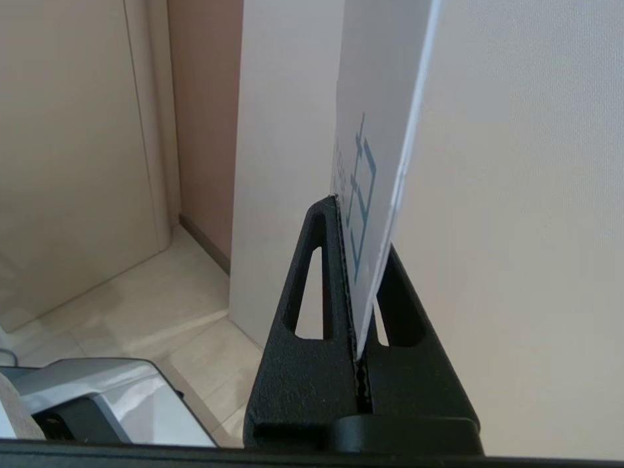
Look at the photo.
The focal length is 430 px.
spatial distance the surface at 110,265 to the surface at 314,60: 78 cm.
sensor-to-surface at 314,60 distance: 45 cm.
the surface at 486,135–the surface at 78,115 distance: 68 cm.
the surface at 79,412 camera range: 60 cm.
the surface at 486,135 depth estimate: 37 cm.
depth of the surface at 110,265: 99 cm.
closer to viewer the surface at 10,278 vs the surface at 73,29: The surface at 73,29.
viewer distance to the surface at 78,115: 73 cm.
